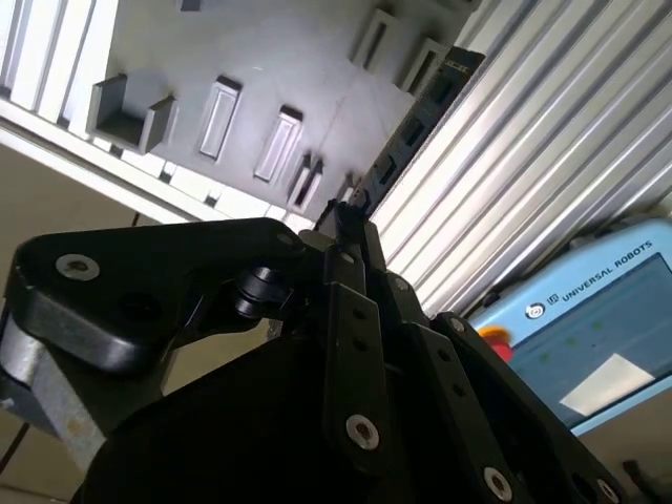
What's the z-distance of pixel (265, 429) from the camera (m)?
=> 0.066
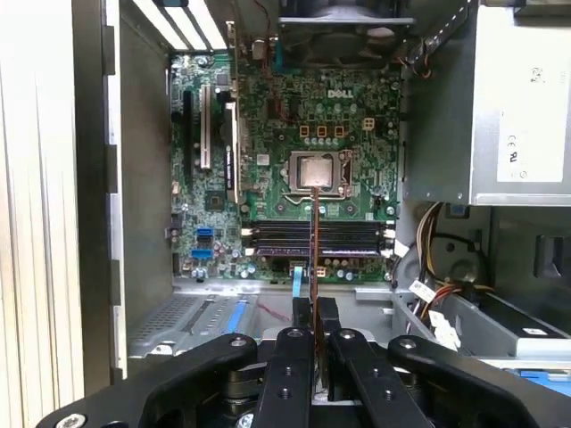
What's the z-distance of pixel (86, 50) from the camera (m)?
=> 0.223
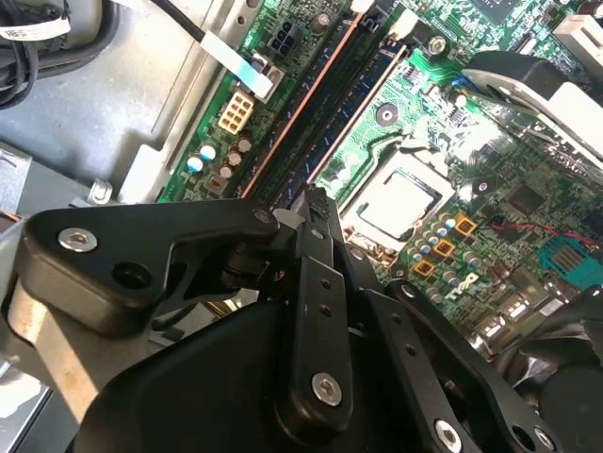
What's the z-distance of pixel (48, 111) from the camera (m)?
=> 0.204
